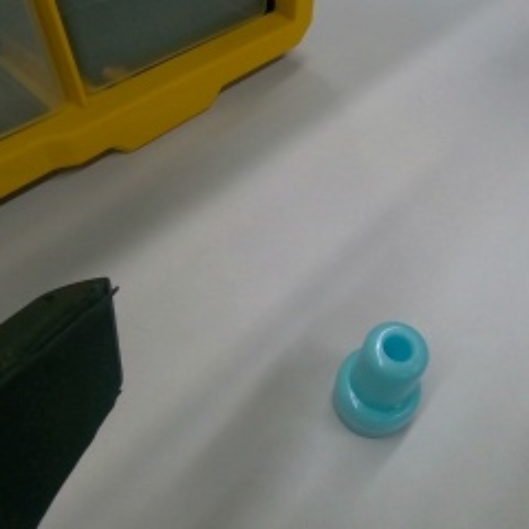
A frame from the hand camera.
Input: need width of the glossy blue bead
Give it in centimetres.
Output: 2.5 centimeters
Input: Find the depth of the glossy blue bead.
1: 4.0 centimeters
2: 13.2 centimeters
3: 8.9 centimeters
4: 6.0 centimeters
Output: 2
